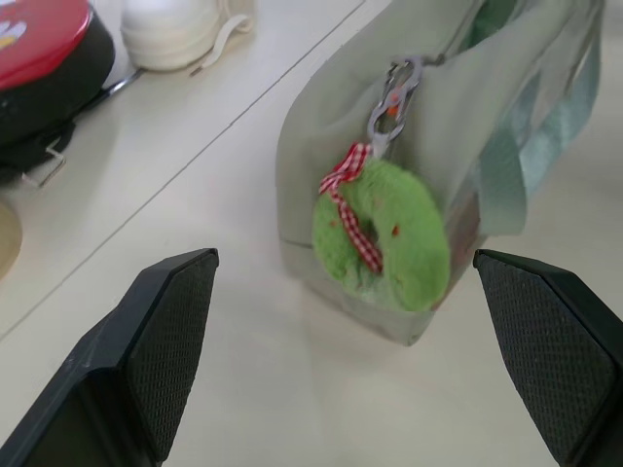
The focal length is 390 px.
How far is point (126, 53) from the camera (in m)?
0.437
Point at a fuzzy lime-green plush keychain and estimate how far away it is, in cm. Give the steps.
Location: (392, 204)
Edge pixels: (342, 183), (432, 305)
Apparent size = sqrt((432 - 342)^2 + (305 - 183)^2) = 152 px
True size: about 5.2 cm
Distance from the camera = focal length * true size / apparent size = 390 * 5.2 / 152 = 13.3 cm
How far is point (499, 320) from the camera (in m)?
0.091
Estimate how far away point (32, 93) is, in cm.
32.2
